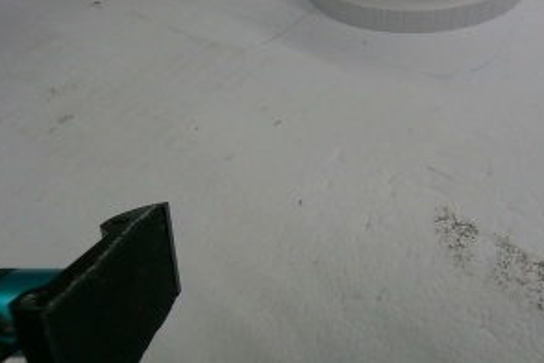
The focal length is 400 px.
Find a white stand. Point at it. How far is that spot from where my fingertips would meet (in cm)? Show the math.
Where the fingertips would meet: pixel (355, 224), depth ~ 11.2 cm
White stand: pixel (406, 6), depth ~ 25.2 cm
Ahead = object depth - fingertip depth = 25.2 - 11.2 = 14.0 cm
Right of the fingertips ~ 4.3 cm
Down from the fingertips ~ -12.9 cm
Straight-line distance = sqrt(ahead**2 + right**2 + down**2) = sqrt(14.0**2 + 4.3**2 + (-12.9)**2) = 19.5 cm
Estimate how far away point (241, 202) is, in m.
0.185
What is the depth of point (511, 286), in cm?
15.0
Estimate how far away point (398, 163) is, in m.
0.191
